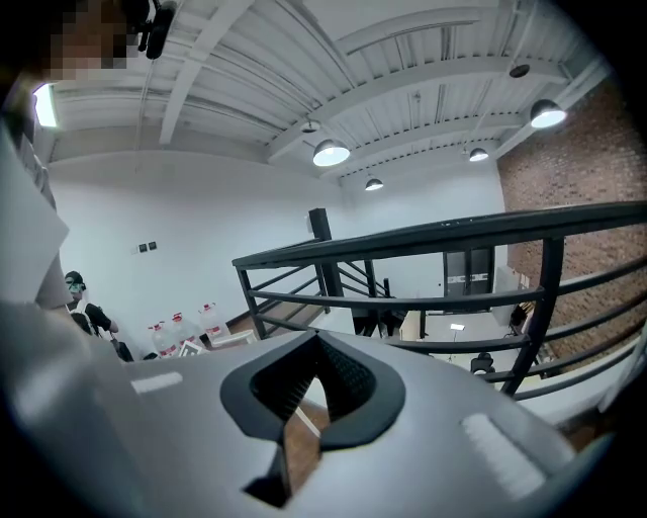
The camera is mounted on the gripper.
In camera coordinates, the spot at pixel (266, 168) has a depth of 273 centimeters.
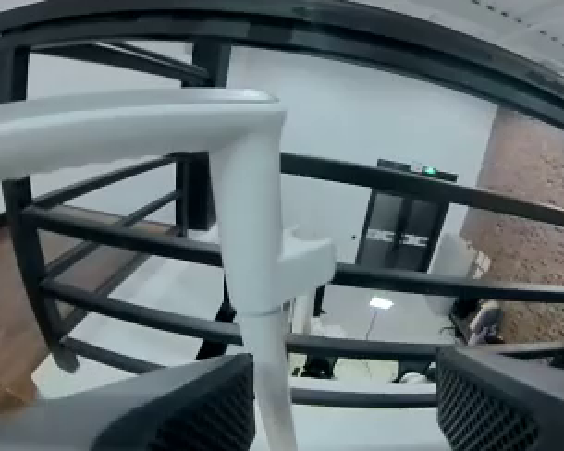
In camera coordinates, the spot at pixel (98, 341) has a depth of 81 centimeters.
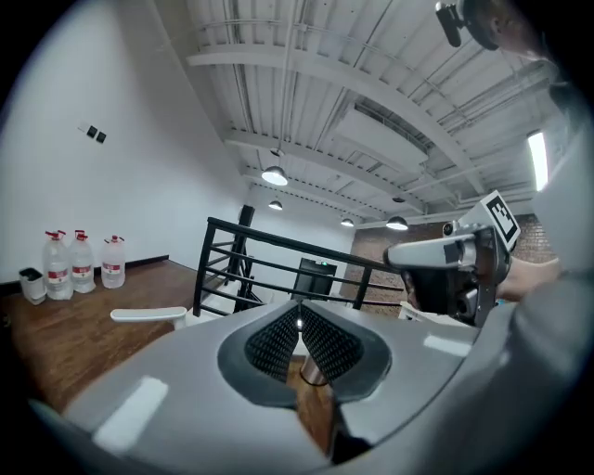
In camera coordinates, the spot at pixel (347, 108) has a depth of 146 centimeters.
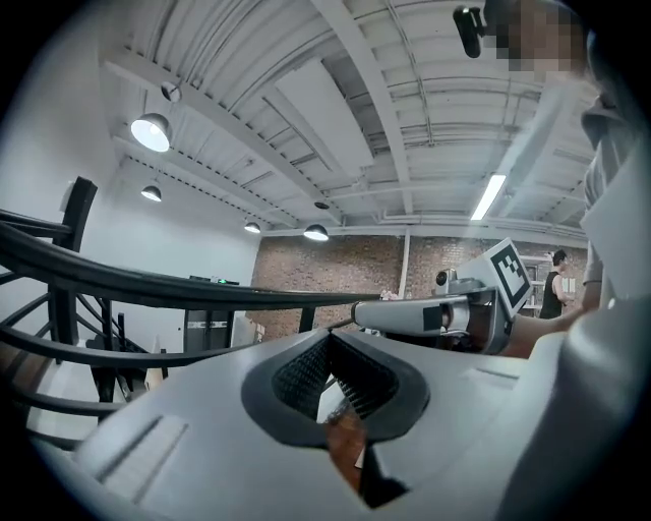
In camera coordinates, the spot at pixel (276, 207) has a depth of 466 centimeters.
